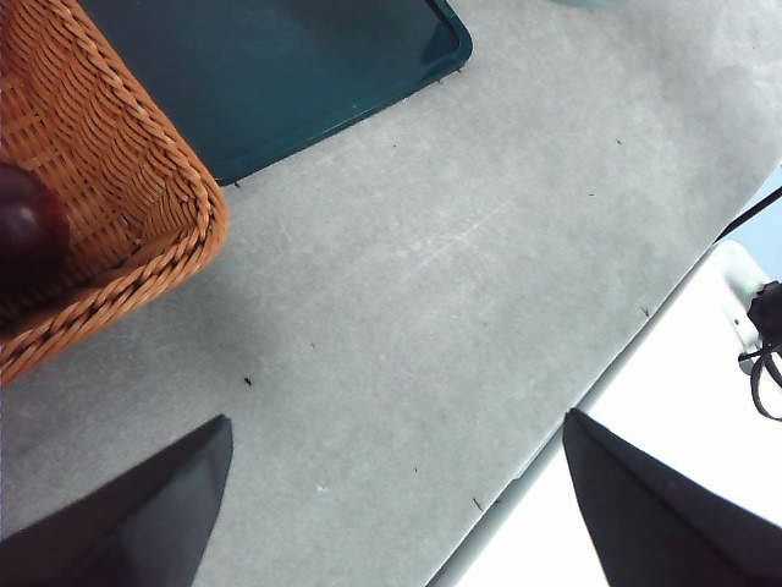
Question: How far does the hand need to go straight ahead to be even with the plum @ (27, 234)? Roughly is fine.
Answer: 0.13 m.

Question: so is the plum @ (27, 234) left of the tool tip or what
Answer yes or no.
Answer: Yes.

